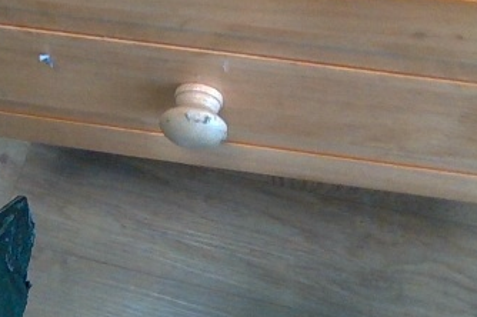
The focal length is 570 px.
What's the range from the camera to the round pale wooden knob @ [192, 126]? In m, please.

approximately 0.204 metres

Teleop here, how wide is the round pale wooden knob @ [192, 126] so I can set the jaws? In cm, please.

approximately 2.0 centimetres

